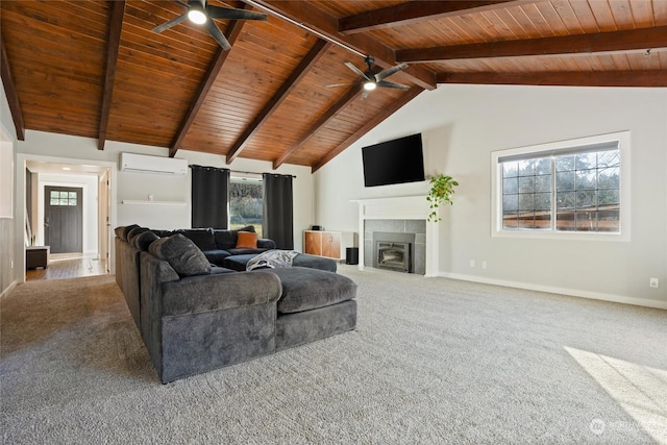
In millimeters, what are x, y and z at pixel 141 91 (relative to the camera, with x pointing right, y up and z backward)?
(-2964, 2024, -5148)

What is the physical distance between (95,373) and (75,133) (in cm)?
540

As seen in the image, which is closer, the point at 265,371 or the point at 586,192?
the point at 265,371

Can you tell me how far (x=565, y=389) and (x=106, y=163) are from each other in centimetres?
726

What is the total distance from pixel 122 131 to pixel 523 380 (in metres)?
6.90

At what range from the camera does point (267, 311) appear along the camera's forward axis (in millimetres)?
2367

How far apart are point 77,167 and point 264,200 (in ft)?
12.4

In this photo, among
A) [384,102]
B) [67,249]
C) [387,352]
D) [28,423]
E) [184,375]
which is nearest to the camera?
[28,423]

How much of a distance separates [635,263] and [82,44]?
7.24m

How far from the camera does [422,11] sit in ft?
11.3

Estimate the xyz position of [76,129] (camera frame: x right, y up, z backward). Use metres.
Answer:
(-4.44, 1.60, -5.77)

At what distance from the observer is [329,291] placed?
277 centimetres

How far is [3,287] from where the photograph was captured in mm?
4309

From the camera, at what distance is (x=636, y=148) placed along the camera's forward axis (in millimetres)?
3949

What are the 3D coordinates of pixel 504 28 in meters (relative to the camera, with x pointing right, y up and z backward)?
(1.90, 2.15, -3.71)

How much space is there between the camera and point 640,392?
1964 millimetres

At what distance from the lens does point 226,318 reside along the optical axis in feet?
7.17

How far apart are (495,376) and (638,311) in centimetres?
282

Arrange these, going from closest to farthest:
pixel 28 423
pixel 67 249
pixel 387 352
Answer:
pixel 28 423, pixel 387 352, pixel 67 249

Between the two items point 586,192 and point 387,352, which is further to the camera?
point 586,192

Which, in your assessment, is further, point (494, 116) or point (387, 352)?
point (494, 116)

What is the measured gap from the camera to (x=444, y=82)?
5723 millimetres

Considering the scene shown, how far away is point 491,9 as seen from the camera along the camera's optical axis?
3211 millimetres
